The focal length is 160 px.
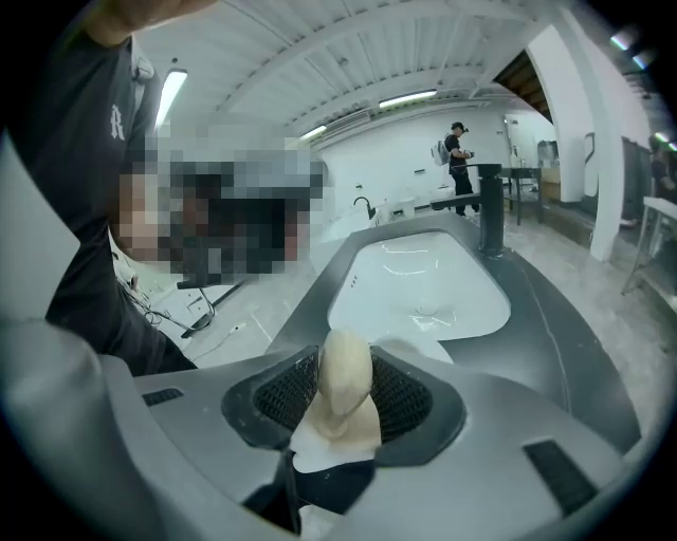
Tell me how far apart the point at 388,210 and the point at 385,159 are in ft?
4.653

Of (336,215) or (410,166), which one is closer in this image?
(410,166)

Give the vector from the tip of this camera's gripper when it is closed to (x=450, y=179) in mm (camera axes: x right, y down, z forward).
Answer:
(2933, -2434, 3302)

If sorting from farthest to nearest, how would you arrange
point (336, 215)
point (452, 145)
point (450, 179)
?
point (336, 215), point (450, 179), point (452, 145)

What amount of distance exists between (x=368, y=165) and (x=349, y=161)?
54.8 centimetres

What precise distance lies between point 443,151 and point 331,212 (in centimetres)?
351.4

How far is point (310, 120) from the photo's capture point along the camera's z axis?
2661 mm

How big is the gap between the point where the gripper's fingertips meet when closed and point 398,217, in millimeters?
4592

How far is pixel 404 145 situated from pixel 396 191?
4.151 feet

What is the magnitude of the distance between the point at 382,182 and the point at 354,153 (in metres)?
1.097

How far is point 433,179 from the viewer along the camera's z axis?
3.578 m

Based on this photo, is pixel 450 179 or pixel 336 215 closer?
pixel 450 179

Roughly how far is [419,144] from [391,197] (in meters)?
1.598

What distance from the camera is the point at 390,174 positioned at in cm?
387.6

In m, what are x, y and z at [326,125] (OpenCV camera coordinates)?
(-0.308, -3.429, 3.048)

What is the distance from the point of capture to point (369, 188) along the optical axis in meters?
4.247

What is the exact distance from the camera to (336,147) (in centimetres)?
385.1

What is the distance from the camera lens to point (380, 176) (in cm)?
399.1

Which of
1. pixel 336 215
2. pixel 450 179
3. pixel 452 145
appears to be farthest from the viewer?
pixel 336 215

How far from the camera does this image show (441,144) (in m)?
2.115

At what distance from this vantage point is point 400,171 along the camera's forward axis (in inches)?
147.78

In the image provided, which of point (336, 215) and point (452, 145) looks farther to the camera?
point (336, 215)

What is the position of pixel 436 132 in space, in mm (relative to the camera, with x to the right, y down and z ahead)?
(2399, -3382, 2875)

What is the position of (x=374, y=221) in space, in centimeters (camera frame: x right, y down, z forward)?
(47.4, -63.4, 205.1)

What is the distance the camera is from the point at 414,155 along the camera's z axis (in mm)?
3414
